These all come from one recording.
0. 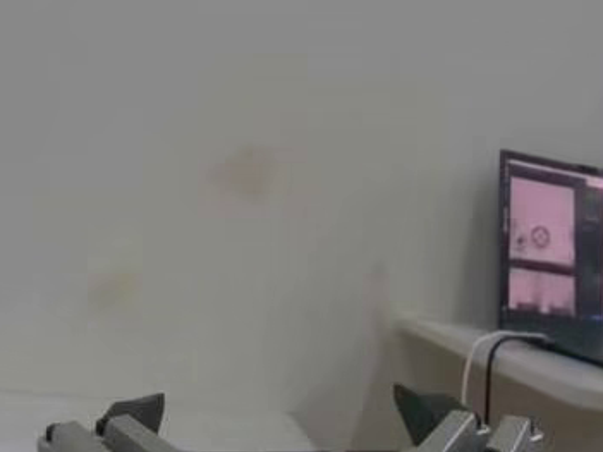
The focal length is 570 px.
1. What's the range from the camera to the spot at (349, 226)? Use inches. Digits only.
31.2
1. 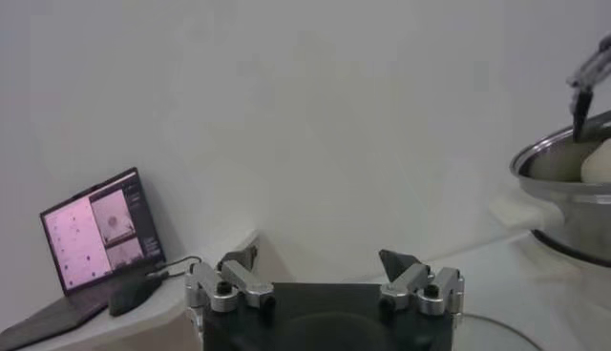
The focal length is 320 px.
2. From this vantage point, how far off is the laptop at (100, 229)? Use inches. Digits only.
33.0
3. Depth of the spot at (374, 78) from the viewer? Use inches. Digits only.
25.3
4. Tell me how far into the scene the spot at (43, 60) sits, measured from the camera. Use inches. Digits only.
32.7
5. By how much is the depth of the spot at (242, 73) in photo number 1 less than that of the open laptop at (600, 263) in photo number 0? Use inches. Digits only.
5.6
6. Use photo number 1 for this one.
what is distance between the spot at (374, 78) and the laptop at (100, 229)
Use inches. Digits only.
31.4
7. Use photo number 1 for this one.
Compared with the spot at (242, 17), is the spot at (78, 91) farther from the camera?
Yes.
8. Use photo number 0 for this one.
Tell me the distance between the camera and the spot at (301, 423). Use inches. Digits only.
30.4
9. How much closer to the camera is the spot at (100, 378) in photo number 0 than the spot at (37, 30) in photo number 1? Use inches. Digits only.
5.0
